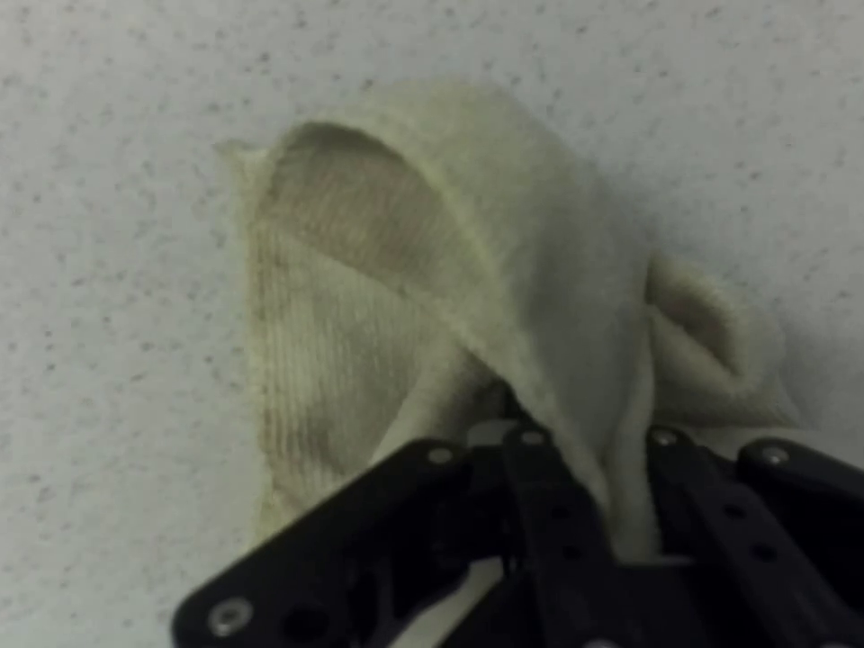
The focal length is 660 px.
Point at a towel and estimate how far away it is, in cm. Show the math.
Position in the image: (456, 273)
Opposite edges: (246, 345), (749, 300)
Size in pixels = √((749 - 246)² + (345 - 300)²) = 505 px
Actual size ≈ 12.2 cm
Depth = focal length · actual size / size in pixels = 660 · 12.2 / 505 = 15.9 cm
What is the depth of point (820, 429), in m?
0.19
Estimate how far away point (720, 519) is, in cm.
9.5
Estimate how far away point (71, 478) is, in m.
0.18
